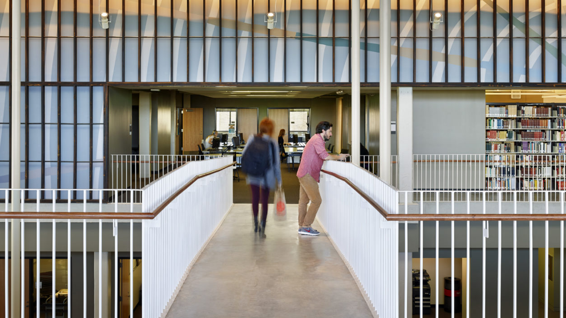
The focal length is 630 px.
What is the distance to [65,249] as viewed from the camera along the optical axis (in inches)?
402

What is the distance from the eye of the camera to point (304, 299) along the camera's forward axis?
4.77 meters

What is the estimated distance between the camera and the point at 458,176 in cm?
1384

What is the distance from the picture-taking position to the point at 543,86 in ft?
42.5

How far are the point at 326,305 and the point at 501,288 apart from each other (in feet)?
26.0

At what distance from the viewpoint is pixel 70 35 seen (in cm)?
1337

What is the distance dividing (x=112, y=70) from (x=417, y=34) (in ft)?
21.2

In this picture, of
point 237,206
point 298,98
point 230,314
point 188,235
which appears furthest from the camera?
point 298,98

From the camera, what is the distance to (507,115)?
13945 mm

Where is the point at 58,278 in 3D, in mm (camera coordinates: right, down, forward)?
(-4823, 2573, 13724)

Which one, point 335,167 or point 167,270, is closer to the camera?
point 167,270

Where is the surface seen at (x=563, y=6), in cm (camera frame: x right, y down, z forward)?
(589, -321, 1297)

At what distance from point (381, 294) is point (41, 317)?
10.9 m

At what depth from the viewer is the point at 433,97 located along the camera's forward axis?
1405 centimetres

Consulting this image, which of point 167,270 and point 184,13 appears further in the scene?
point 184,13

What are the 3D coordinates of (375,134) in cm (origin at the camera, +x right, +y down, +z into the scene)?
(237, -64, 1606)

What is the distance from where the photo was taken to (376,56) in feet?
43.5

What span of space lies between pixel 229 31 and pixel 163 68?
1595 mm

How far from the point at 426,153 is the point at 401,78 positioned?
1923 mm

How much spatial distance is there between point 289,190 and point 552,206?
271 inches

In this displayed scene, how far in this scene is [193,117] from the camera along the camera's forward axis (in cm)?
2369

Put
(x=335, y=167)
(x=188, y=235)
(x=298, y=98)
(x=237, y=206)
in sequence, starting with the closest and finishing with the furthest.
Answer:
(x=188, y=235) → (x=335, y=167) → (x=237, y=206) → (x=298, y=98)

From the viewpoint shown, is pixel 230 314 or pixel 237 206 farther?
pixel 237 206
